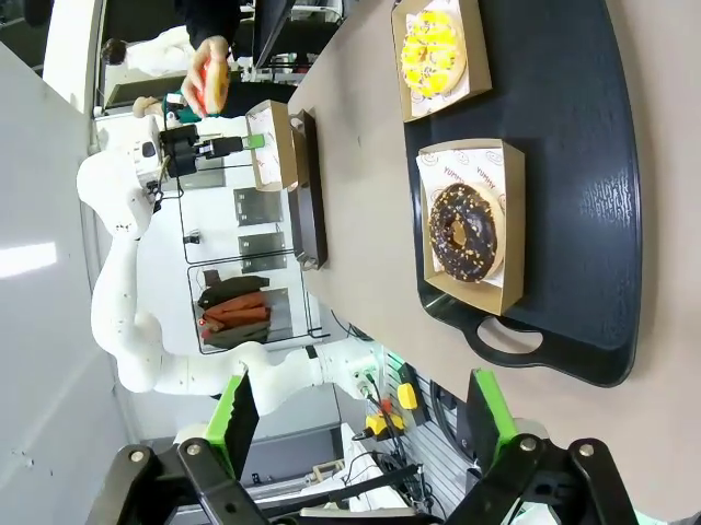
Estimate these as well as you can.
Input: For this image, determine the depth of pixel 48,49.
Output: Approximately 2763 mm.
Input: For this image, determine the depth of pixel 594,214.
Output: The camera is 246 mm from pixel 594,214.
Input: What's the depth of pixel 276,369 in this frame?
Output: I'd estimate 1026 mm.
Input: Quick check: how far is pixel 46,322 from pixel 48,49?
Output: About 2839 mm, straight-line.
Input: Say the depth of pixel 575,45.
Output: Somewhere near 224 mm.
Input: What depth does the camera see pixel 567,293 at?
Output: It's about 280 mm away.
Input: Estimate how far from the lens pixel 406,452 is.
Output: Its depth is about 996 mm.
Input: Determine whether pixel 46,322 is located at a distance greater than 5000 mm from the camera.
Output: nope
